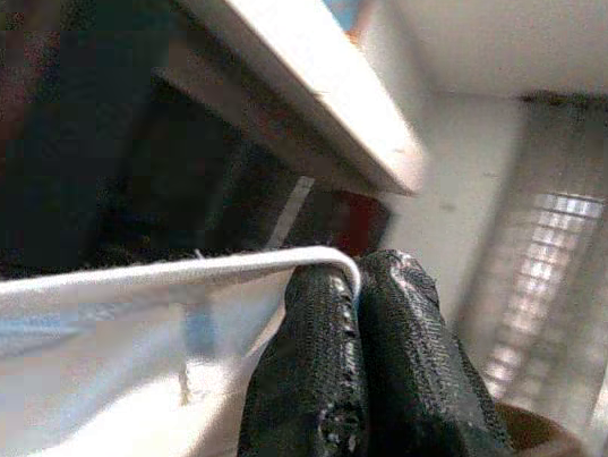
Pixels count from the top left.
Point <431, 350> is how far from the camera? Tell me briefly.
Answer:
About 6.3 cm.
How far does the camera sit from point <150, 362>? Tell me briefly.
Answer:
8.9 cm from the camera.
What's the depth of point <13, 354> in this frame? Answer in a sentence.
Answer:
It's 7.6 cm away.
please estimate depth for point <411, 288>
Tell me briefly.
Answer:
Looks like 7.6 cm.
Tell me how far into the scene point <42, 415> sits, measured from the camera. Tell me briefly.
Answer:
Around 8.2 cm.
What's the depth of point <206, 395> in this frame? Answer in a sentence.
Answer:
It's 9.2 cm away.
